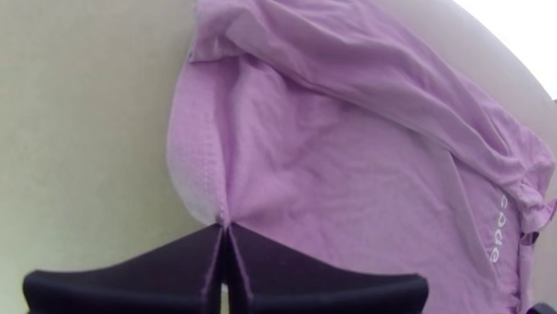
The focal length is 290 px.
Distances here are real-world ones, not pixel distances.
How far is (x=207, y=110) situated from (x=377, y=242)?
164 millimetres

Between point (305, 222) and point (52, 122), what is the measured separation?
0.185 m

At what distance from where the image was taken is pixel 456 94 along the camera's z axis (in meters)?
0.250

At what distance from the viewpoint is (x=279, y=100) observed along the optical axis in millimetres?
183

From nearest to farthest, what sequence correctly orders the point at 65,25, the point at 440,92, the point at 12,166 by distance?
the point at 12,166 → the point at 65,25 → the point at 440,92

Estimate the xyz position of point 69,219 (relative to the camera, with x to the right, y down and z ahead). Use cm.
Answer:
(-13.0, 4.1, 14.8)

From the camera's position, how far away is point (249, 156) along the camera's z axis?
16.8cm

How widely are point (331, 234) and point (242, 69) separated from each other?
129mm

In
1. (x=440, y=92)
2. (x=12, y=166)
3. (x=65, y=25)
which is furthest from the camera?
(x=440, y=92)

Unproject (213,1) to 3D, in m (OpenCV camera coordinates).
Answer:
(-0.036, -0.093, 0.155)

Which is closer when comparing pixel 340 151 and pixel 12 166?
pixel 12 166

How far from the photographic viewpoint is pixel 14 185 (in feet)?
0.444

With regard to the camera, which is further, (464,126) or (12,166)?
(464,126)

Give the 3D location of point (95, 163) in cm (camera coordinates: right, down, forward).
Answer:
(-11.4, 0.5, 15.8)

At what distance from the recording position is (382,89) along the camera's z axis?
207 mm

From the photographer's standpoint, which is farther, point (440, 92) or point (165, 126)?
point (440, 92)

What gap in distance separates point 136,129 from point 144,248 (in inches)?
2.99

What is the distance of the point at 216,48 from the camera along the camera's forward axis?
6.64 inches

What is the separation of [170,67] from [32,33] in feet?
0.388

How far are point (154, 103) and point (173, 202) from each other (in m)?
0.066

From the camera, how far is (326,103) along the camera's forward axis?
0.201m

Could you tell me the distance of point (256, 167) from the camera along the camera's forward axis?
0.563 ft

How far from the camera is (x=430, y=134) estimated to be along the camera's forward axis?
243 mm
